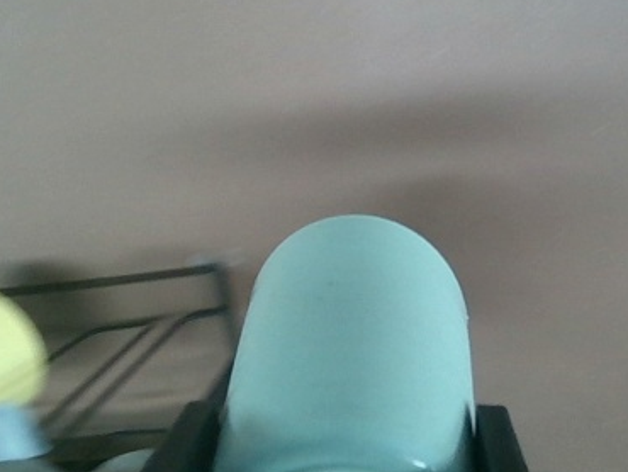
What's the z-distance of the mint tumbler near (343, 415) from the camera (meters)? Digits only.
0.133

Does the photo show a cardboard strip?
no

